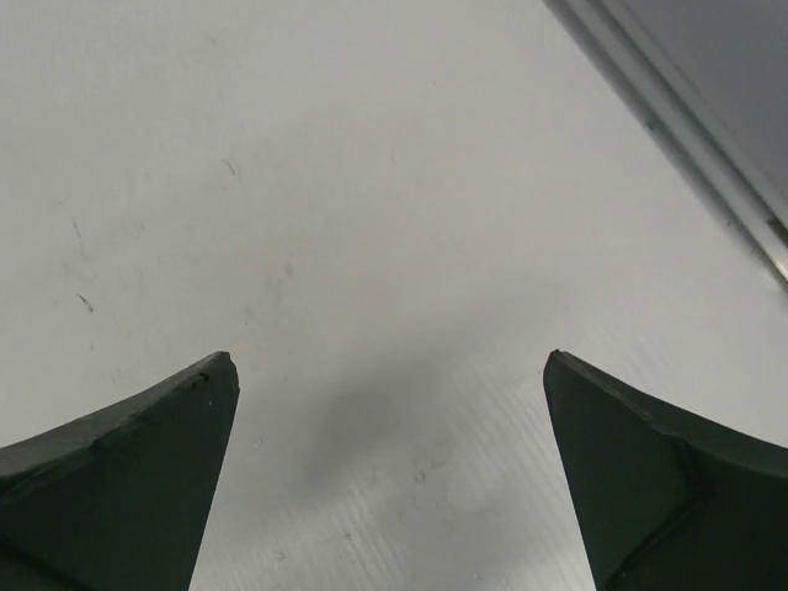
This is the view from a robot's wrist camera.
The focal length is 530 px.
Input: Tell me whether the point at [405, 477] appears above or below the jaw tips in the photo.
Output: below
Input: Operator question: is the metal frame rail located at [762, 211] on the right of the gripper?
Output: yep
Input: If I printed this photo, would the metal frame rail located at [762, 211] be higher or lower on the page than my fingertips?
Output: higher
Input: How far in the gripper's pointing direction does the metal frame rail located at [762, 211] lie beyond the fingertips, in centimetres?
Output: 11.8cm
